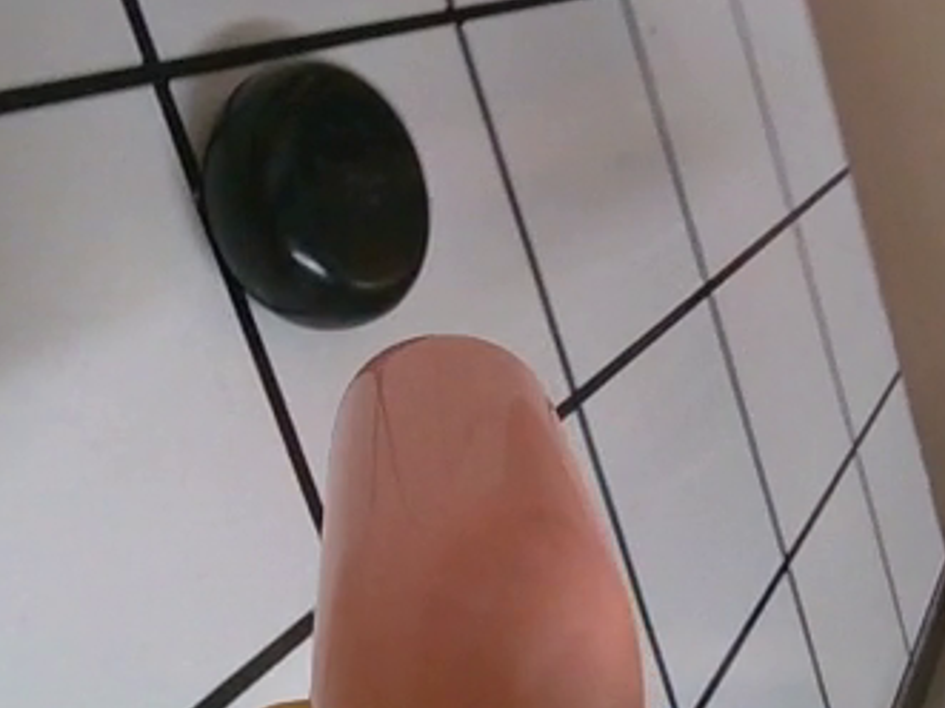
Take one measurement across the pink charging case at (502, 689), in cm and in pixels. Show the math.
Actual size ≈ 2.1 cm
Endpoints: (312, 689), (643, 689)
Size in pixels = 643 − 312 = 331 px
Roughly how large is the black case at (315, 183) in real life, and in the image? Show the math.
Actual size ≈ 4.7 cm
Endpoints: (315, 61), (315, 326)
Size in pixels = 326 − 61 = 265 px
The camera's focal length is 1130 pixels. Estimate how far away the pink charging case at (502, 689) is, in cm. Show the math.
Distance = focal length × actual size / size in pixels = 1130 × 2.1 / 331 = 7.2 cm
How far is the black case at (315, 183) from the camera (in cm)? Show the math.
Distance = focal length × actual size / size in pixels = 1130 × 4.7 / 265 = 20.0 cm
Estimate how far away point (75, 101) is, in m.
0.180
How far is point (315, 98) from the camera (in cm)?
19.8
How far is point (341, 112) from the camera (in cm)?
20.2
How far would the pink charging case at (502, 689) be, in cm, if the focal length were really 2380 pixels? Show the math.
Distance = focal length × actual size / size in pixels = 2380 × 2.1 / 331 = 15.1 cm
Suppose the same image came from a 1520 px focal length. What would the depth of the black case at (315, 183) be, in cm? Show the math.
Distance = focal length × actual size / size in pixels = 1520 × 4.7 / 265 = 27.0 cm
